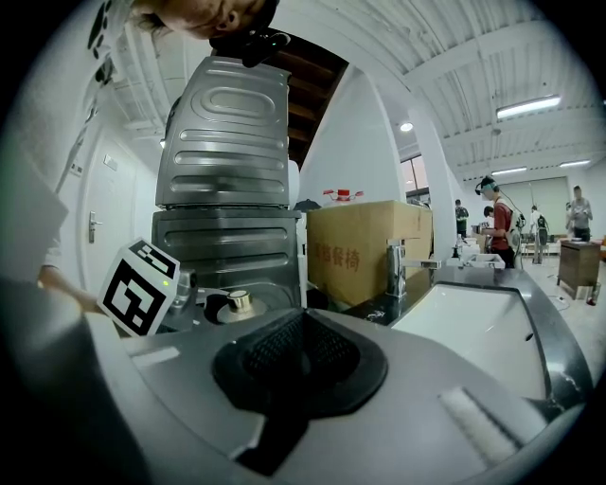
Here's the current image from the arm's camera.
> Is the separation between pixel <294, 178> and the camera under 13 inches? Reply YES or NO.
NO
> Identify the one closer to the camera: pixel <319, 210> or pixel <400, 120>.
pixel <319, 210>
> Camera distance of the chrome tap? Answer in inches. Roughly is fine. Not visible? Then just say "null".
14 inches
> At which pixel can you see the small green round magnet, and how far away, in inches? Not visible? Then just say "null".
null
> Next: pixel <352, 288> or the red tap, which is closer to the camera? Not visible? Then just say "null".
null
